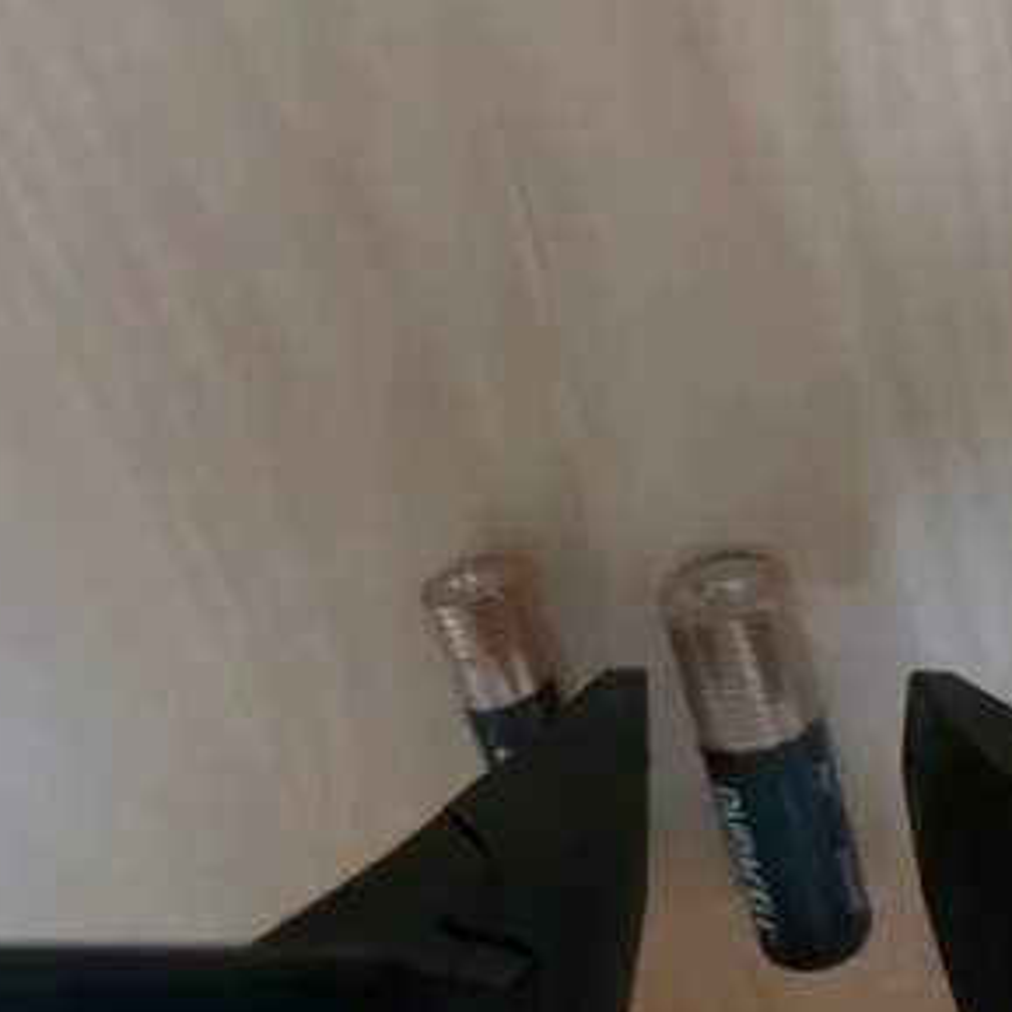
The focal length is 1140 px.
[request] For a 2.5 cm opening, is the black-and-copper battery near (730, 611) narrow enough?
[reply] yes
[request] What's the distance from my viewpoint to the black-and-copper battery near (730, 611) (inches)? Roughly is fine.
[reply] 5
